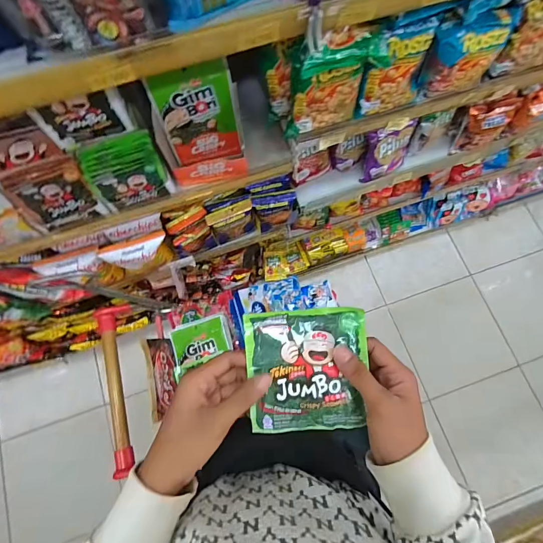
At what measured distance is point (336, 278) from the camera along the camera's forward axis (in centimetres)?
138.8

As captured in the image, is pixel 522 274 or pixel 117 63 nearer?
pixel 117 63

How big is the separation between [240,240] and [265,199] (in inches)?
6.29

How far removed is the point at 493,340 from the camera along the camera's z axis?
1.427m

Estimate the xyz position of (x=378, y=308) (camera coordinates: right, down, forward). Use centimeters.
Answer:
(44.9, 15.6, 142.4)

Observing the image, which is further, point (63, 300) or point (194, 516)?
point (63, 300)

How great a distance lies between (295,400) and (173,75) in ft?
1.625

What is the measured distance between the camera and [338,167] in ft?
2.839

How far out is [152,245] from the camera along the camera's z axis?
78.9cm

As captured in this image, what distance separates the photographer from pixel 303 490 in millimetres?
381

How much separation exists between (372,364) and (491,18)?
0.605 metres

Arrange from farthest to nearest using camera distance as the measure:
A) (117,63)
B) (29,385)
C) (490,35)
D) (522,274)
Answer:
(522,274)
(29,385)
(490,35)
(117,63)

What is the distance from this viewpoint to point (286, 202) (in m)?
0.865

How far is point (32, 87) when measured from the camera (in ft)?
1.284

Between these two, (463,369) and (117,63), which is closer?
(117,63)

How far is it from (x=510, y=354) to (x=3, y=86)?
171.8cm

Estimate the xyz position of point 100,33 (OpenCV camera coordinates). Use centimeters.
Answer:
(-18.3, -25.4, 36.5)

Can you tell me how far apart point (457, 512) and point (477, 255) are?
1.442m

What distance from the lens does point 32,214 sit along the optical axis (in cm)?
60.8

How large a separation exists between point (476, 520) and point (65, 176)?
691 mm

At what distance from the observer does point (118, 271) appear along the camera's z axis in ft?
2.934

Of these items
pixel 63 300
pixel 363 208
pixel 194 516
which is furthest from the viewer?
pixel 363 208

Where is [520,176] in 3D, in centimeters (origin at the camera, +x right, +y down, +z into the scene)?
(99.6, -38.2, 136.6)
